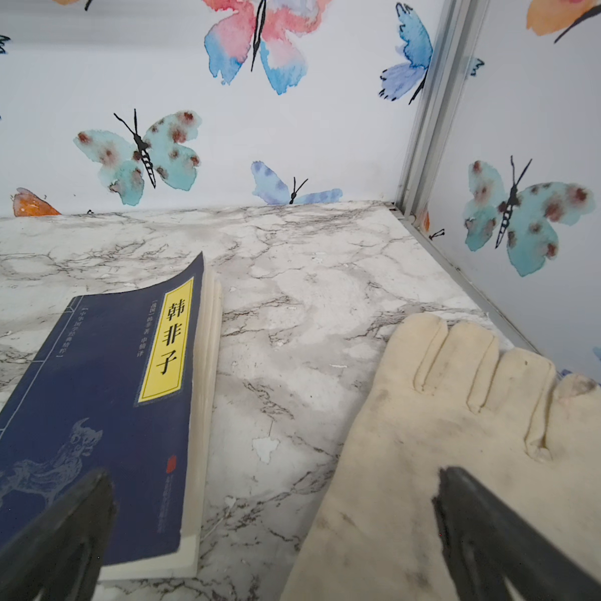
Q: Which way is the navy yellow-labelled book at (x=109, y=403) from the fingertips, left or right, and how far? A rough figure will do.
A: About 10 centimetres to the left, I think.
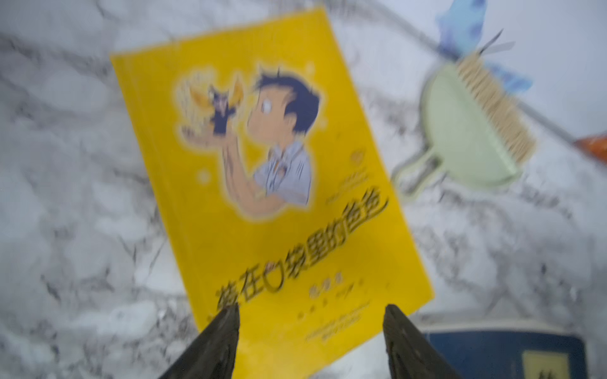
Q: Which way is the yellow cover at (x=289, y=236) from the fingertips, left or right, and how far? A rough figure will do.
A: About 1 centimetre to the left, I think.
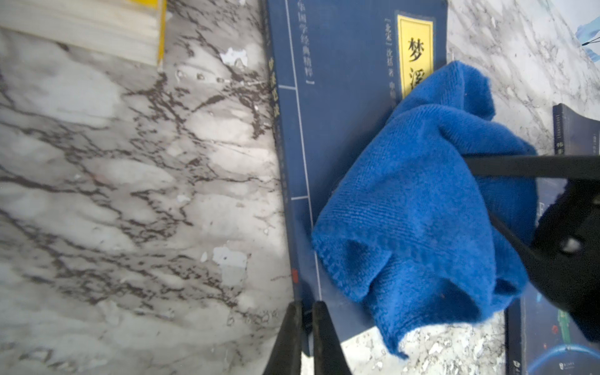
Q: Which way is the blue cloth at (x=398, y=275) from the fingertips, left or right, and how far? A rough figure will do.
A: About 5 centimetres to the right, I think.
